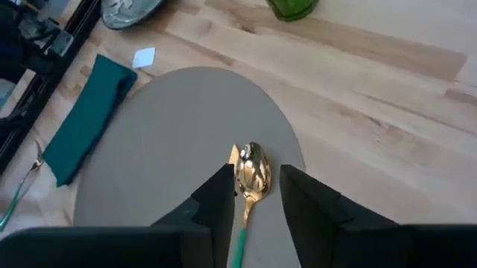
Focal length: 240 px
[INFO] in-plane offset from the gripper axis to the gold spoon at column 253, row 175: right by 0.2 inches, down by 2.9 inches
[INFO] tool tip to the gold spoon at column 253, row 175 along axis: 5.0 inches
